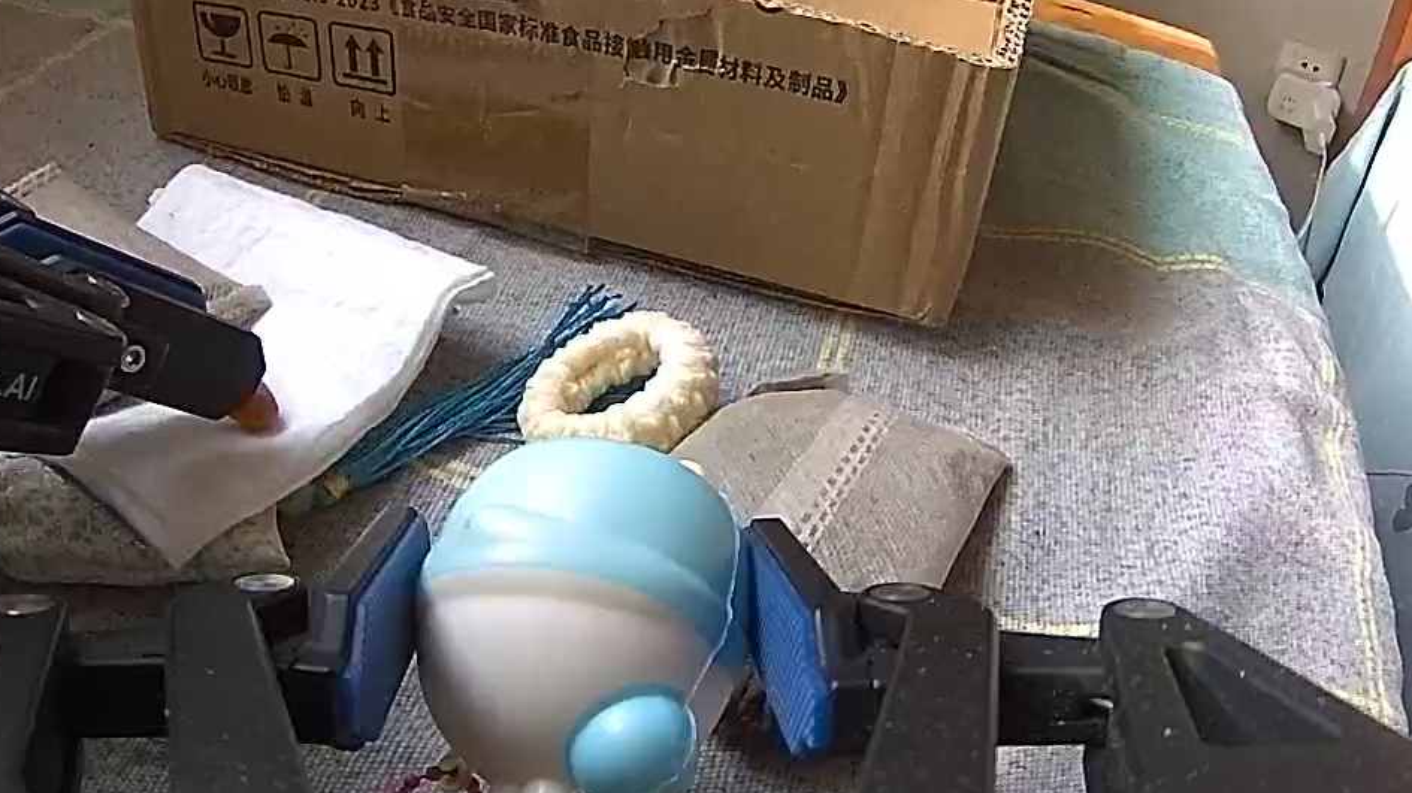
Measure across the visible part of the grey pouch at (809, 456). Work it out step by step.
True size ≈ 5.6 cm
Edges: (723, 409), (964, 542)
Apparent size = sqrt((964 - 723)^2 + (542 - 409)^2) = 275 px
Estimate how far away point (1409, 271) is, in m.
0.78
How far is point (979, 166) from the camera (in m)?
0.24
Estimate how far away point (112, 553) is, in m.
0.19
